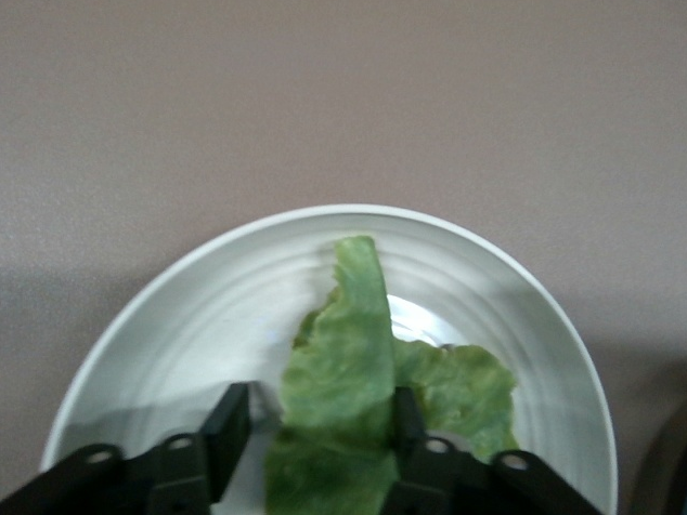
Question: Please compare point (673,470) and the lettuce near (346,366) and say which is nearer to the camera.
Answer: That would be the lettuce near (346,366).

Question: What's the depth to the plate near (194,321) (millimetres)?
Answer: Roughly 150 millimetres.

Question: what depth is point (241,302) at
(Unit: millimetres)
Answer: Its depth is about 154 millimetres.

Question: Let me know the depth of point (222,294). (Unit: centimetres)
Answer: Approximately 15.2 centimetres.

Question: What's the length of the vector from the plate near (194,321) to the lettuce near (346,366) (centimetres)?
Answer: approx 5.7 centimetres

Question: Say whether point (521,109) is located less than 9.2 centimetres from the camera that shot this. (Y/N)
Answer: N

